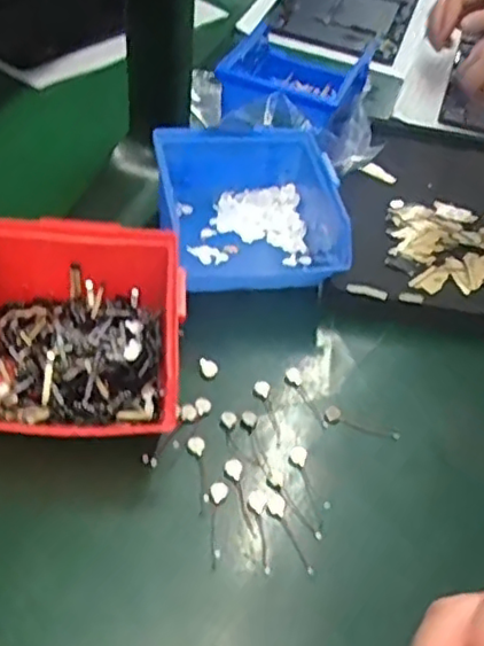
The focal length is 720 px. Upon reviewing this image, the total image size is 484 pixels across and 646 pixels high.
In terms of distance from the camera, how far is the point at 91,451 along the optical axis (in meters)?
0.40

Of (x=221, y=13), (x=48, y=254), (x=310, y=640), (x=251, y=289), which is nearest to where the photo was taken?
(x=310, y=640)

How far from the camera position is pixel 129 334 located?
44.2cm

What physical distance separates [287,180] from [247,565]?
0.31 m

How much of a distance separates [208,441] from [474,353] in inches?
7.43

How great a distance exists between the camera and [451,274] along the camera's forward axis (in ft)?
1.73

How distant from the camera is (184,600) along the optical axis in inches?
13.69

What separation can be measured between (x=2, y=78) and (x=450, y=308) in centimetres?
48.2

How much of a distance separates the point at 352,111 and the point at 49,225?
0.33 m

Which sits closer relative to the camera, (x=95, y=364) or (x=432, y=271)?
(x=95, y=364)

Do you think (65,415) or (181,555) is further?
(65,415)

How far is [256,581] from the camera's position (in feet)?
1.17

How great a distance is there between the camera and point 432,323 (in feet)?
1.60

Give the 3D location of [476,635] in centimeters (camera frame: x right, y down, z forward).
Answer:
(7.9, 10.5, 23.7)

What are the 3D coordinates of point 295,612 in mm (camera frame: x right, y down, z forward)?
(27, 144, 350)

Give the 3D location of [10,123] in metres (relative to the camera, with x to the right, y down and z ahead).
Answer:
(-0.213, -0.184, 0.668)

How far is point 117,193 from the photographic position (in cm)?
57.1

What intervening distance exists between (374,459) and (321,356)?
0.08 m

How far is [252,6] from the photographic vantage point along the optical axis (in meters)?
0.88

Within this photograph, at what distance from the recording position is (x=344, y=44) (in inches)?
31.71

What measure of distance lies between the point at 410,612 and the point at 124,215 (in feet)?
1.17

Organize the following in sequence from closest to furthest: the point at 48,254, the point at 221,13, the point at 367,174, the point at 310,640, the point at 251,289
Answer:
the point at 310,640 < the point at 48,254 < the point at 251,289 < the point at 367,174 < the point at 221,13

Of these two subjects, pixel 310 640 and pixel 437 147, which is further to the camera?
pixel 437 147
